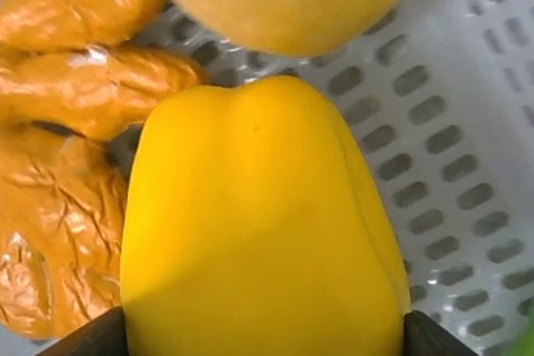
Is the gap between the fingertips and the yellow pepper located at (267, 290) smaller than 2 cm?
No.
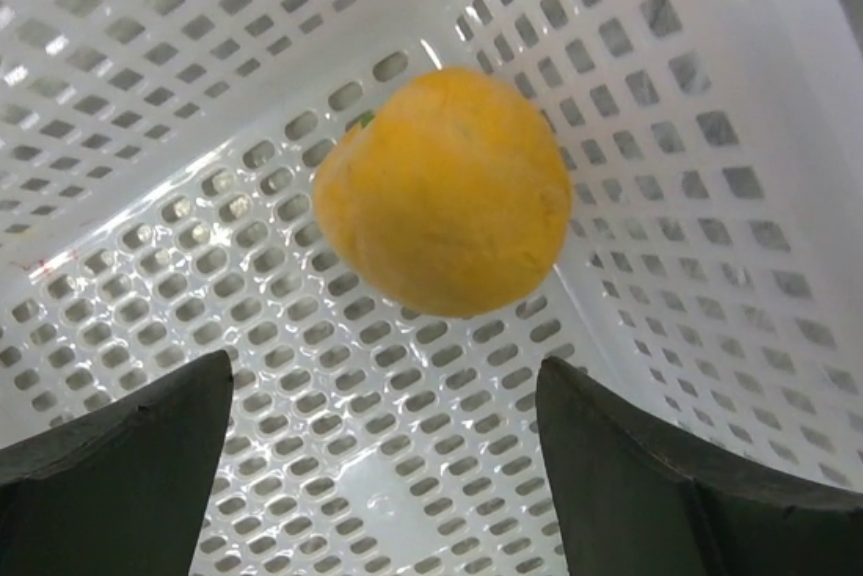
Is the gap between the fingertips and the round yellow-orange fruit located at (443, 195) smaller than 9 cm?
Yes.
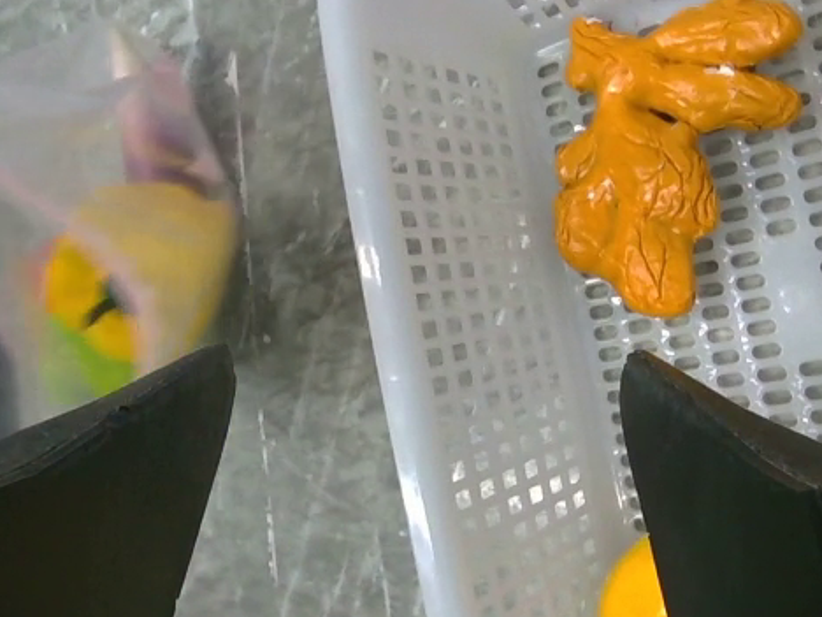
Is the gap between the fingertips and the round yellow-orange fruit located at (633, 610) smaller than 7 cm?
No.
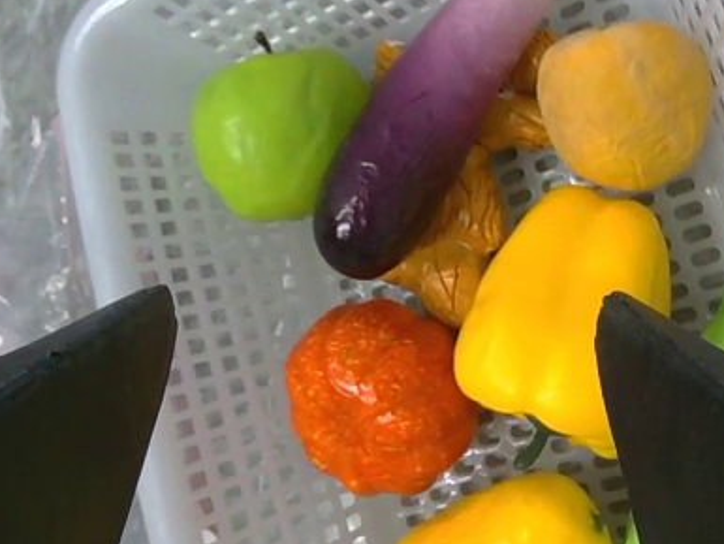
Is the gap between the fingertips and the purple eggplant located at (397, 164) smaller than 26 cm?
Yes.
